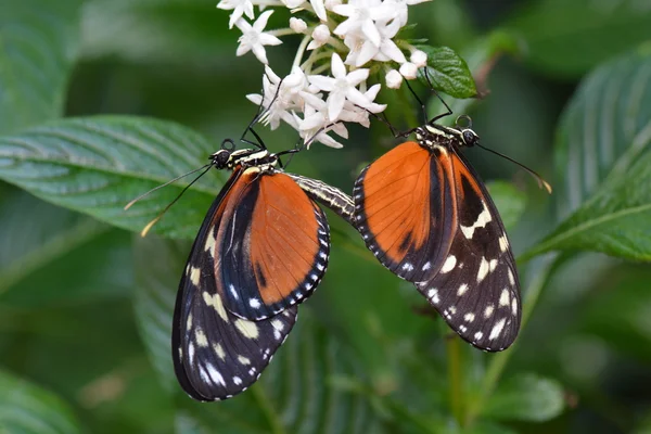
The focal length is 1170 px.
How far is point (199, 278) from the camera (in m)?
0.18
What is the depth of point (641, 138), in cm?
21.7
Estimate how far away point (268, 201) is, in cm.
18.6
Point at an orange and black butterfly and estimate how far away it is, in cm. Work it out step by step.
Position in the image: (246, 273)
Opposite edges: (203, 399), (277, 154)
Span in pixels = sqrt((277 - 203)^2 + (399 - 154)^2) = 256 px
Real span: about 4.0 cm
Depth = focal length * real span / span in pixels = 1170 * 4.0 / 256 = 18.3 cm
